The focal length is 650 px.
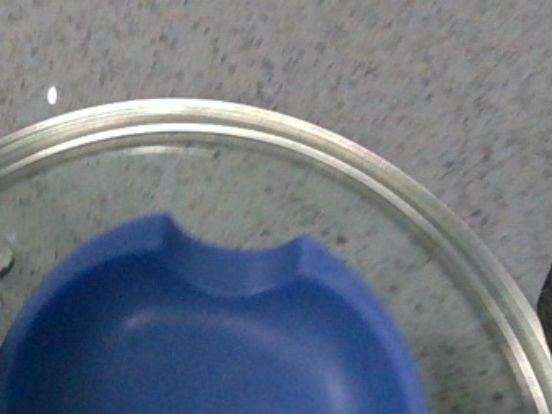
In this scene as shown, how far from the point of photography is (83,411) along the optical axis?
0.088 m

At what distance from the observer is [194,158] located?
0.552 feet

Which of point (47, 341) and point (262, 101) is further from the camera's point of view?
point (262, 101)

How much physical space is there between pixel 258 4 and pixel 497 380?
128 millimetres

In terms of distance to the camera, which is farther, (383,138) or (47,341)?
(383,138)

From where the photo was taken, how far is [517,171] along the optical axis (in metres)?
0.190

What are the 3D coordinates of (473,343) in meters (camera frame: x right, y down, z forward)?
(0.045, 0.031, 0.158)

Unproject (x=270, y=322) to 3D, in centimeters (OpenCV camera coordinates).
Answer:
(-0.1, 1.7, 9.8)

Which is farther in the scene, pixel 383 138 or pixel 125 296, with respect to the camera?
pixel 383 138

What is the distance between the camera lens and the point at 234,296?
0.324 ft

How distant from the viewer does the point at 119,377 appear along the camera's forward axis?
0.092 m

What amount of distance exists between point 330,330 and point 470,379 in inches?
2.73

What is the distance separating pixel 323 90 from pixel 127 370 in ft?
0.391

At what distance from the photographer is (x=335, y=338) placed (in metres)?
0.097

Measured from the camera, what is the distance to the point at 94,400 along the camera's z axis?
0.090 m

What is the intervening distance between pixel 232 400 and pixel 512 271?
102mm

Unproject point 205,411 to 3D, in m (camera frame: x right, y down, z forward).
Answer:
(-0.010, 0.029, 0.093)

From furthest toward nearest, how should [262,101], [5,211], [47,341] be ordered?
[262,101] → [5,211] → [47,341]

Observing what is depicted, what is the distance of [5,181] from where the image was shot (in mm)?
153

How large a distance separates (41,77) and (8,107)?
0.044 ft

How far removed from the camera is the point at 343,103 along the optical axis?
0.622 feet

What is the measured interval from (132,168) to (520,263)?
0.102m

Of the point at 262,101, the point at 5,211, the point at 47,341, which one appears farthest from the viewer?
the point at 262,101
